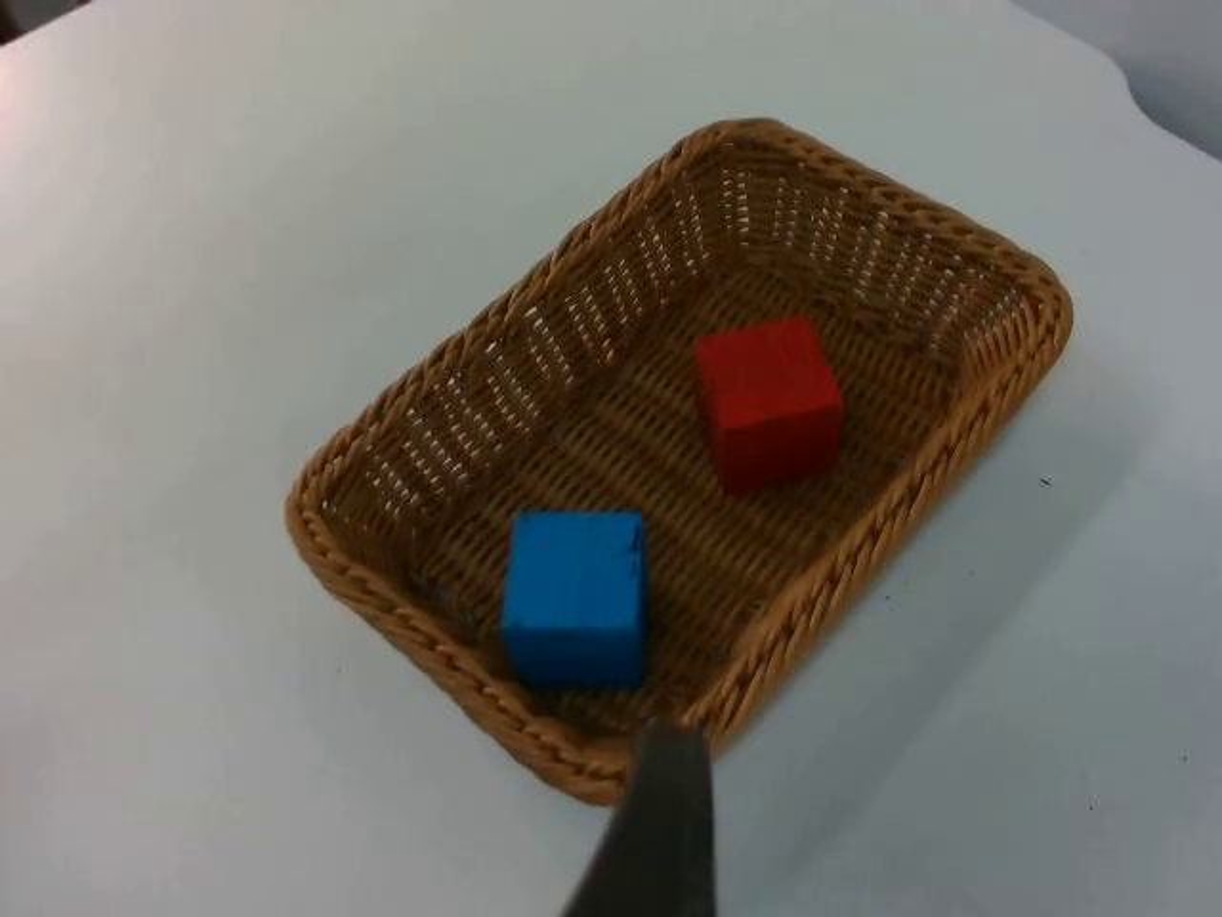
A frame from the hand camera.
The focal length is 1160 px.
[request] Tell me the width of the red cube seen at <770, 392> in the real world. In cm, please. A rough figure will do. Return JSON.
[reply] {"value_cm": 5}
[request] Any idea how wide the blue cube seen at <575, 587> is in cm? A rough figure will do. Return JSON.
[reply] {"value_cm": 5}
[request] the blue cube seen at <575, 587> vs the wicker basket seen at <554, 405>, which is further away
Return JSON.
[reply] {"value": "wicker basket"}
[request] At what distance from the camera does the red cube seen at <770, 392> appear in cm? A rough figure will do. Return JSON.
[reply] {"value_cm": 46}
